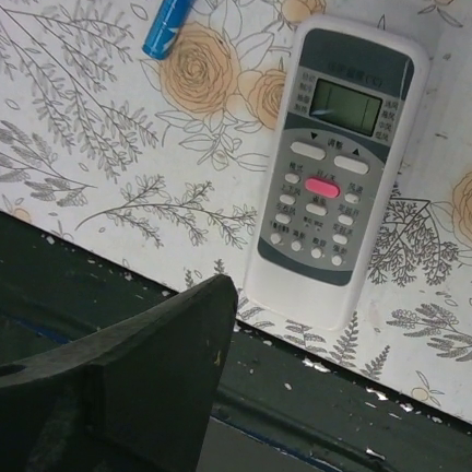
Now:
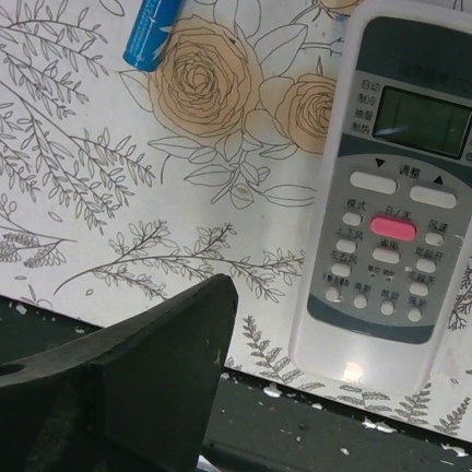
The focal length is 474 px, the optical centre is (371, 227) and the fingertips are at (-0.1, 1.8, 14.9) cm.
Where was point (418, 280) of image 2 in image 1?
[340, 231]
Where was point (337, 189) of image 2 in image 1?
[282, 154]
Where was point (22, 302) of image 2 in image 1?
[52, 234]
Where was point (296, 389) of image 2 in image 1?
[252, 326]
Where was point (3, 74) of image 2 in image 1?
[60, 57]
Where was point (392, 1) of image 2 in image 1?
[327, 18]
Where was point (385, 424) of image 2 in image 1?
[321, 364]
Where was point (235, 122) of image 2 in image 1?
[219, 103]
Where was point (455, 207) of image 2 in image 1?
[367, 173]
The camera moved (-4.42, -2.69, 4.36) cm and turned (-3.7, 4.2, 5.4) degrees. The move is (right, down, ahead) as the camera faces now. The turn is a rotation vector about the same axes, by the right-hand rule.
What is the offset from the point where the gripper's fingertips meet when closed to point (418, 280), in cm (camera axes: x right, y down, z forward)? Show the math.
Match in image 1: (340, 231)
Lens distortion: small
Corrected for the turn = (340, 231) rotated by (3.7, -4.2, -5.4) degrees = (304, 205)
Parallax in x = 304 − 418 = -114 px
Pixels from centre = 304 − 371 = -67 px
Depth = (focal length × move right − pixels from centre × move ahead) / parallax = (474 × (-4.42) − (-67) × 4.36) / (-114) = (-2095.08 − (-292.12)) / (-114) = -1802.96 / (-114) = 15.8 cm
Right of the camera = (x − centre x) × depth / focal length = (418 − 371) × 15.8 / 474 = 1.6 cm
Down from the camera = (y − centre y) × depth / focal length = (280 − 227) × 15.8 / 474 = 1.8 cm
From the fingertips = (right, down, depth) − fingertips = (1.6, 1.8, 15.8) − (-0.1, 1.8, 14.9) = (1.7, 0.0, 0.9) cm
Is that point where the fingertips would close? maybe
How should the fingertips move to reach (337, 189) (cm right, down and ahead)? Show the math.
Match in image 1: (282, 154)
Lens distortion: small
Corrected for the turn = (282, 154) rotated by (3.7, -4.2, -5.4) degrees = (236, 131)
Parallax in x = 236 − 337 = -101 px
Pixels from centre = 236 − 371 = -135 px
Depth = (focal length × move right − pixels from centre × move ahead) / parallax = (474 × (-4.42) − (-135) × 4.36) / (-101) = (-2095.08 − (-588.6)) / (-101) = -1506.48 / (-101) = 14.9 cm
Right of the camera = (x − centre x) × depth / focal length = (337 − 371) × 14.9 / 474 = -1.1 cm
Down from the camera = (y − centre y) × depth / focal length = (189 − 227) × 14.9 / 474 = -1.2 cm
From the fingertips = (right, down, depth) − fingertips = (-1.1, -1.2, 14.9) − (-0.1, 1.8, 14.9) = (-1.0, -3.0, 0.0) cm
Is that point where the fingertips would close? no
